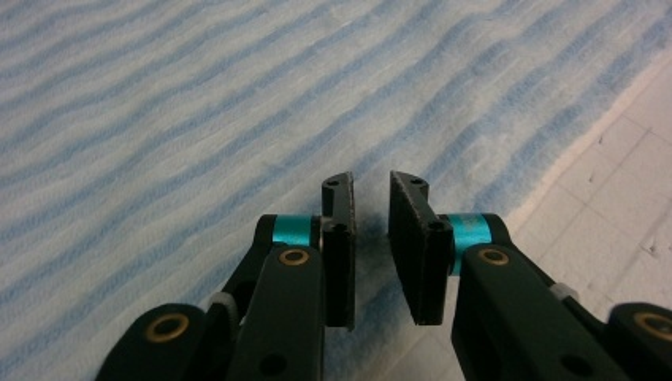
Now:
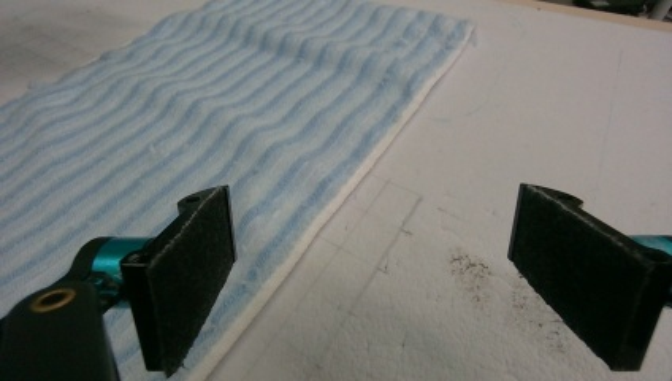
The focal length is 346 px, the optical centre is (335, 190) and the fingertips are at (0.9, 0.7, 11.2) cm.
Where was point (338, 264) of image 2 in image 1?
[585, 226]
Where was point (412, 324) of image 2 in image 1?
out of view
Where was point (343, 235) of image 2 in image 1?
[588, 189]
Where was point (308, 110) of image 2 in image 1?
[533, 5]
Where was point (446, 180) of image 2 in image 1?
out of view
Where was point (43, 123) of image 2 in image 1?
out of view
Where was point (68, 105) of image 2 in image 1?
out of view
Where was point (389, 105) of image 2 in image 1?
[651, 22]
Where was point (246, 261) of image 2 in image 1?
[471, 190]
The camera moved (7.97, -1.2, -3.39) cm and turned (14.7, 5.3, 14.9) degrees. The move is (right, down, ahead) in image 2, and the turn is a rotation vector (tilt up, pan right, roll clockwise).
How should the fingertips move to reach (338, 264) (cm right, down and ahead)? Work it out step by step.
Match in image 1: (585, 226)
Lens distortion: small
With the camera's turn undone = (585, 226) rotated by (-14.7, -5.3, -14.9) degrees = (559, 252)
Shift in x = 559 − 338 = 221 px
Pixels from centre = 559 − 335 = 224 px
Depth = (focal length × move right − pixels from centre × move ahead) ÷ shift = (346 × 7.97 − 224 × (-3.39)) ÷ 221 = (2757.62 − (-759.36)) ÷ 221 = 3516.98 ÷ 221 = 15.9 cm
Right of the camera = (x − centre x) × depth ÷ focal length = (338 − 335) × 15.9 ÷ 346 = 0.1 cm
Down from the camera = (y − centre y) × depth ÷ focal length = (264 − 190) × 15.9 ÷ 346 = 3.4 cm
Offset = (right, down, depth) − fingertips = (0.1, 3.4, 15.9) − (0.9, 0.7, 11.2) = (-0.8, 2.7, 4.7) cm
Would closing now pinch that exact spot? no
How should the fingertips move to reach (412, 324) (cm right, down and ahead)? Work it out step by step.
Match in image 1: out of view, so can't triangulate
Estimated depth ≈ 13.7 cm
Right of the camera = (x − centre x) × depth ÷ focal length = (412 − 335) × 13.7 ÷ 346 = 3.0 cm
Down from the camera = (y − centre y) × depth ÷ focal length = (324 − 190) × 13.7 ÷ 346 = 5.3 cm
Offset = (right, down, depth) − fingertips = (3.0, 5.3, 13.7) − (0.9, 0.7, 11.2) = (2.1, 4.6, 2.5) cm
Would closing now pinch that exact spot? no
